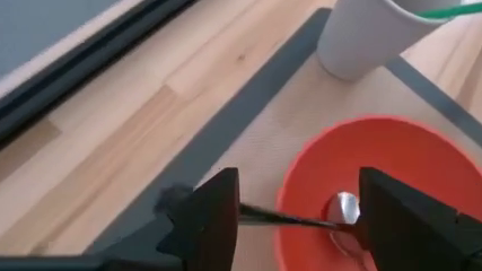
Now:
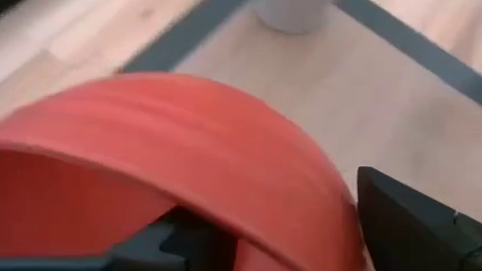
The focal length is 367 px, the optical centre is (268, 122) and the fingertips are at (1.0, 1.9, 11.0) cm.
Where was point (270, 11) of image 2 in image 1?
[331, 60]
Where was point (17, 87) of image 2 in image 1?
[146, 118]
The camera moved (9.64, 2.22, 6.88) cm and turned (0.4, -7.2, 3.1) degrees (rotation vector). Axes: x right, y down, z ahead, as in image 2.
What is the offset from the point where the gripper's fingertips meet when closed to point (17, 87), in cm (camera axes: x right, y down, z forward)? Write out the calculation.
Match in image 1: (146, 118)
Lens distortion: small
Without the rotation = (146, 118) rotated by (-0.4, 7.2, -3.1) degrees = (195, 126)
Shift in x = 195 - 17 = 178 px
Pixels from centre = 195 - 268 = -73 px
Depth = (focal length * move right - pixels from centre * move ahead) / shift = (367 * 9.64 - (-73) * 6.88) / 178 = (3537.88 - (-502.24)) / 178 = 4040.12 / 178 = 22.7 cm
Right of the camera ≈ -15.7 cm
Down from the camera ≈ -2.2 cm
Offset = (right, down, depth) - fingertips = (-15.7, -2.2, 22.7) - (1.0, 1.9, 11.0) = (-16.7, -4.1, 11.7) cm
If I closed now, would that point be between the fingertips? no
